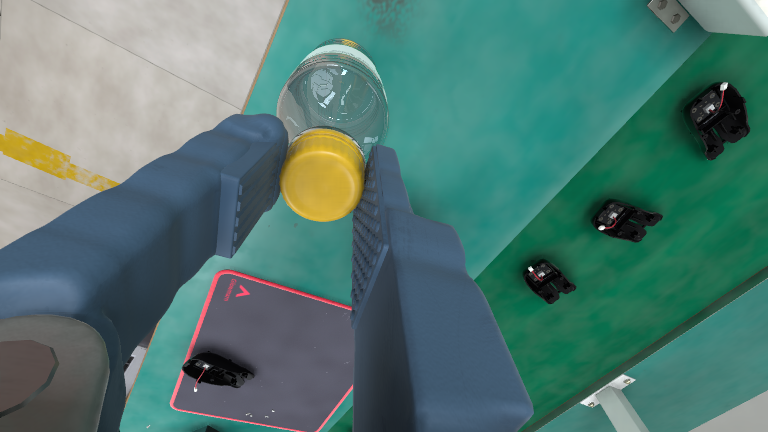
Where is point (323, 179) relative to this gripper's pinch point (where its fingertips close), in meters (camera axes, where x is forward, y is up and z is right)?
(-0.023, -0.003, -0.012)

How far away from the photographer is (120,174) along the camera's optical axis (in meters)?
1.117

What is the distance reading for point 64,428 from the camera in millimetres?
37

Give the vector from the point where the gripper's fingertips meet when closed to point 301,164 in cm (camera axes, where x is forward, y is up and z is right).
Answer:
(-2.6, 0.1, -1.9)

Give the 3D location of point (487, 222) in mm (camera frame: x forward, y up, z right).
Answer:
(403, -8, 123)

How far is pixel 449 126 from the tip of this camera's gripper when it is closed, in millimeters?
220

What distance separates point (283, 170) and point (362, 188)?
0.094ft

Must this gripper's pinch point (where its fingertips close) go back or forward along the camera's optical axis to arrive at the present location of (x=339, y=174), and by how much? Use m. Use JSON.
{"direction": "back", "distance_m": 0.023}

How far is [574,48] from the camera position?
1.007 ft

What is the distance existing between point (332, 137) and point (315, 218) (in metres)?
0.031

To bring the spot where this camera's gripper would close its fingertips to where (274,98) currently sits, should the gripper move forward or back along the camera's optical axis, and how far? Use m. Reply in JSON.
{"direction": "forward", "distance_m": 0.168}

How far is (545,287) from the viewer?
1.584ft

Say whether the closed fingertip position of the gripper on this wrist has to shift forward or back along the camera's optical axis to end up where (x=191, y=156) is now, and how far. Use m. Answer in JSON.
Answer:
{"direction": "back", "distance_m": 0.056}

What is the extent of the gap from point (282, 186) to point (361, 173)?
0.029 metres

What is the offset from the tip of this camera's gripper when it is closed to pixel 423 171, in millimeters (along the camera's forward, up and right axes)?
(218, 31, 52)

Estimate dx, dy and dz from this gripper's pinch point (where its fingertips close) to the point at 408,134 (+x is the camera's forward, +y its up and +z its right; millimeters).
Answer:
(195, 65, 34)

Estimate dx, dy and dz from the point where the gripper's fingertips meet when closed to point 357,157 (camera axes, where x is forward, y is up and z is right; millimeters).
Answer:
(-17, 5, 0)

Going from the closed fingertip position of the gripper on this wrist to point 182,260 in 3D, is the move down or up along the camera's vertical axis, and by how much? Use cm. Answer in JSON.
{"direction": "down", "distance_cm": 2.7}

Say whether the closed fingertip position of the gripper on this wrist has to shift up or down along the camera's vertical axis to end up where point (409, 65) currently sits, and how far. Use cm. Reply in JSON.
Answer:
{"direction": "up", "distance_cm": 11.9}

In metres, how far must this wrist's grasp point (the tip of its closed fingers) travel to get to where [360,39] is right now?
0.200
